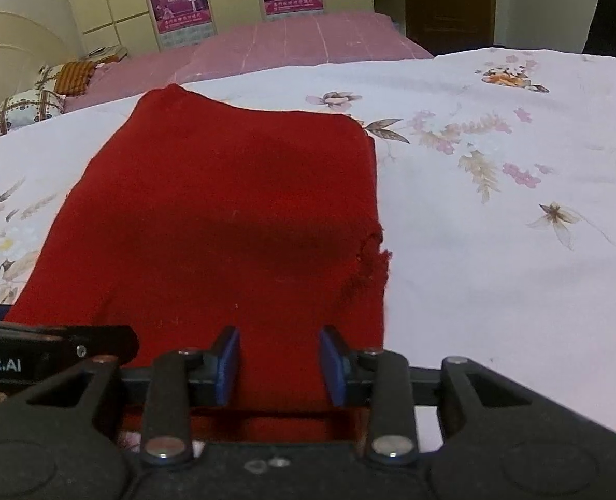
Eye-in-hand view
### Which one is deeper in the image, the surface at (111, 40) or the surface at (533, 296)?
the surface at (111, 40)

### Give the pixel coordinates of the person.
no person in this image

### Give the pixel coordinates of the pale floral sheet.
(525, 215)

